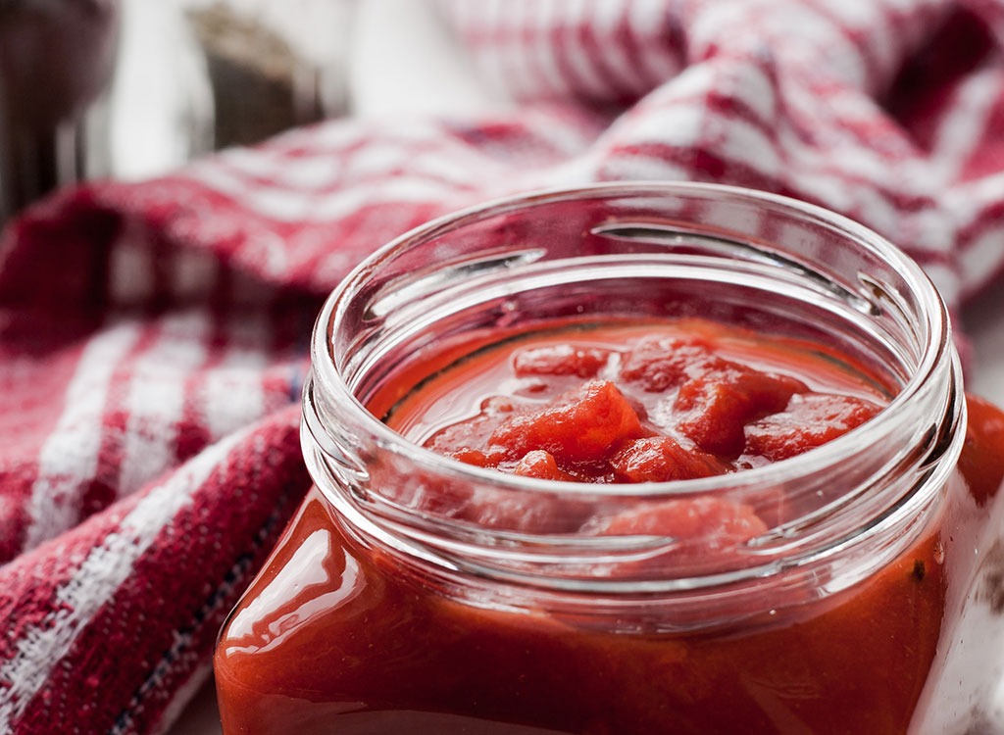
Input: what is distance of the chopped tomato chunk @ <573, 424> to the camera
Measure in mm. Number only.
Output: 213
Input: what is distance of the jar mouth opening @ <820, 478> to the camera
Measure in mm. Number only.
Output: 195
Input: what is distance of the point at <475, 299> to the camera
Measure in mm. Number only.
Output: 250
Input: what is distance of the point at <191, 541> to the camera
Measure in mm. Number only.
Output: 252
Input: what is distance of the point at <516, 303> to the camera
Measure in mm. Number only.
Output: 254
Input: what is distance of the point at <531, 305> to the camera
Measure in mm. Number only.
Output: 254
